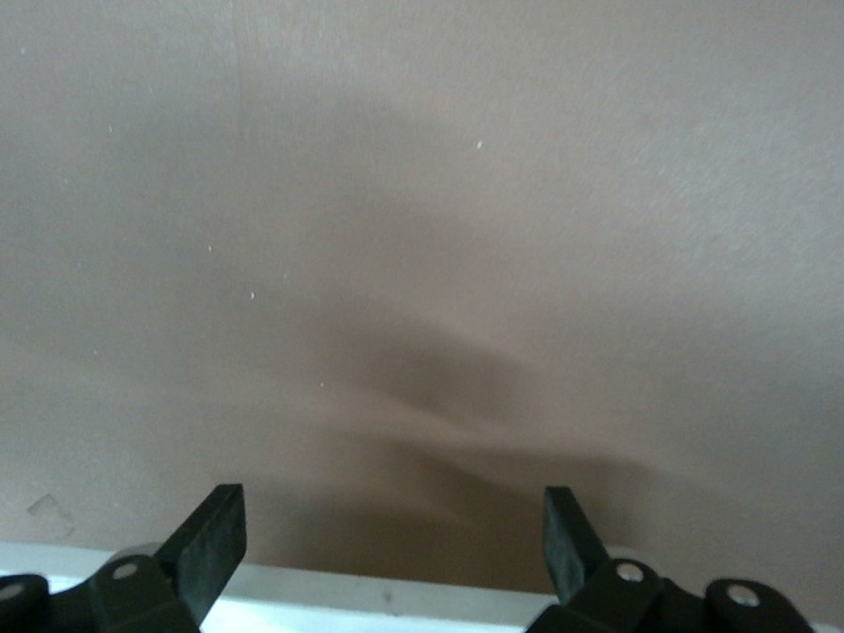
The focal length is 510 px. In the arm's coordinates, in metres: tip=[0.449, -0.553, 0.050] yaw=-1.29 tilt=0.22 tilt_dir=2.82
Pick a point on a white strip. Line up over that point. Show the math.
White strip: pixel (396, 594)
Spot straight below the gripper: (419, 429)
Gap right in the image ≈ 0.003 m
Gap up in the image ≈ -0.019 m
Image right, in the arm's axes = (cos(yaw), sin(yaw)) = (cos(-1.29), sin(-1.29)) = (0.277, -0.961)
Image up, in the arm's axes = (-sin(yaw), cos(yaw)) = (0.961, 0.277)
Move = gap right × image right + gap up × image up = 0.003 × (0.277, -0.961) + (-0.019) × (0.961, 0.277) = (-0.017, -0.008) m
Goal = tip + move = (0.449, -0.553) + (-0.017, -0.008) = (0.432, -0.561) m
Length of the move = √((-0.017)² + (-0.008)²) = 0.019 m
Lined up before the move (within 0.02 m)? 0.019 < 0.02, so yes
